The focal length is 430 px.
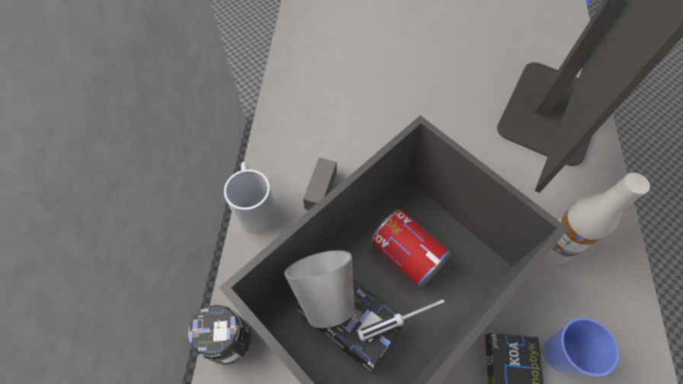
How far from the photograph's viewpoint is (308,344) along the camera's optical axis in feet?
2.165

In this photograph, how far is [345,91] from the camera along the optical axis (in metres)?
0.892

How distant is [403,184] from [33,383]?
0.703m

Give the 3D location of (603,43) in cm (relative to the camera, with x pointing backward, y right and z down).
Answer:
(-66.1, 40.2, -22.9)

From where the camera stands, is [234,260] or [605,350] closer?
[605,350]

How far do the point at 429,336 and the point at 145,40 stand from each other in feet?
2.789

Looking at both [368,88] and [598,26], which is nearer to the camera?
[598,26]

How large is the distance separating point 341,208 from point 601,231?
366mm

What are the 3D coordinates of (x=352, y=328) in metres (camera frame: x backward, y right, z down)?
(-0.601, 0.015, 0.190)

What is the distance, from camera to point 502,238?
2.247 feet

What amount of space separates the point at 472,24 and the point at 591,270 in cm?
59.4

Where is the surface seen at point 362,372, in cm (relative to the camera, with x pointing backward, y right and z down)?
(-64.2, 3.1, 26.9)

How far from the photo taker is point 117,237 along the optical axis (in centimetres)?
91.1

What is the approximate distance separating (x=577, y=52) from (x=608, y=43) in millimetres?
98

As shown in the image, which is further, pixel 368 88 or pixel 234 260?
pixel 368 88

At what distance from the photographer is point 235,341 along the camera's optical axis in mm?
584

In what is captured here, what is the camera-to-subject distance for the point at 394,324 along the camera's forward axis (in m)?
0.584

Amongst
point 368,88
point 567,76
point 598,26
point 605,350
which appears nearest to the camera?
point 605,350

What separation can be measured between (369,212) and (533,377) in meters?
0.355

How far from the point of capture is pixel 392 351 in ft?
2.153

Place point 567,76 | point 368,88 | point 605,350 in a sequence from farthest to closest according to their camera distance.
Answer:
1. point 368,88
2. point 567,76
3. point 605,350

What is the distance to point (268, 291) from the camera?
0.652m

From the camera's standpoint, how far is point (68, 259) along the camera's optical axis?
760 millimetres
